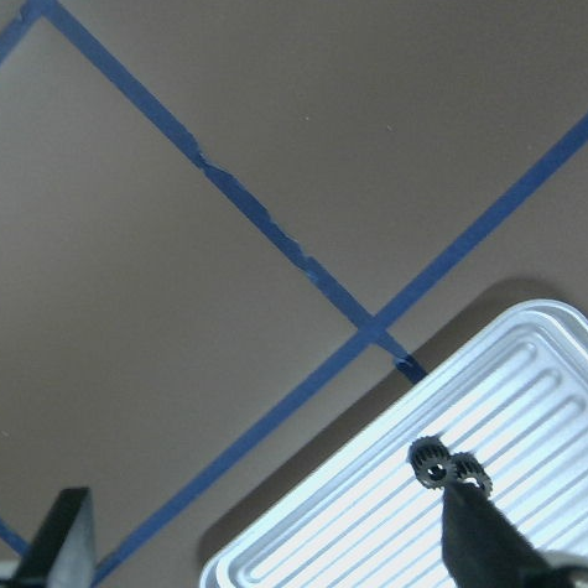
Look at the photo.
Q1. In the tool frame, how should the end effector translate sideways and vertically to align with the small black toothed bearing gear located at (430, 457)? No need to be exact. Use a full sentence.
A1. To center the small black toothed bearing gear located at (430, 457) on the tool axis, the gripper moves 97 millimetres right and 45 millimetres down.

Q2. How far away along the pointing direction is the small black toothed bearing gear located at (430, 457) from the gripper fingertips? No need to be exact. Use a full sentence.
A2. The fingertips would draw level with the small black toothed bearing gear located at (430, 457) after a forward move of 139 millimetres.

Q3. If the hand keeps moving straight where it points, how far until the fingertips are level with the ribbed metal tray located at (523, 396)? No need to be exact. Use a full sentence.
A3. In the gripper's forward direction, the gap from the tips to the ribbed metal tray located at (523, 396) measures 143 millimetres.

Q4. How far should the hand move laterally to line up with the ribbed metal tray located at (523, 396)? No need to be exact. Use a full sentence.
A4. The side offset from the fingertips to the ribbed metal tray located at (523, 396) works out to 147 millimetres right.

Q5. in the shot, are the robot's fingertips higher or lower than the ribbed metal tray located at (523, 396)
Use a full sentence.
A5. In the shot, the robot's fingertips appear lower than the ribbed metal tray located at (523, 396).

